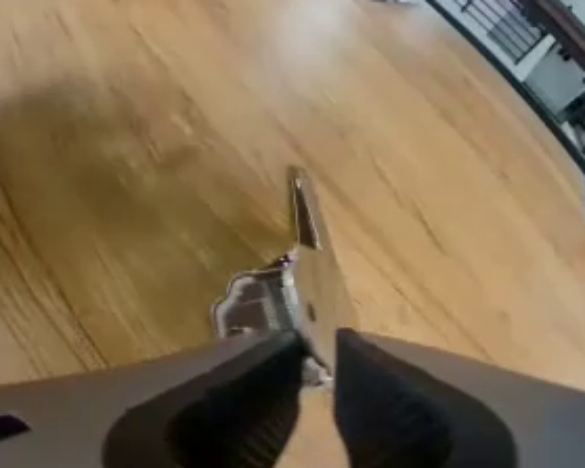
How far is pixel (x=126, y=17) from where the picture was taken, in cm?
21.0 centimeters
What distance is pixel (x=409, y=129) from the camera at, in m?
0.314 meters
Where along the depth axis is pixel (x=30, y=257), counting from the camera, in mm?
132 millimeters
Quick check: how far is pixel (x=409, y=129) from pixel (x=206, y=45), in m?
0.222 meters
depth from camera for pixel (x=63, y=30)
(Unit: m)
0.181 meters
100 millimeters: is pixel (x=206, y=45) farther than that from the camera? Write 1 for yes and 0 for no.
1
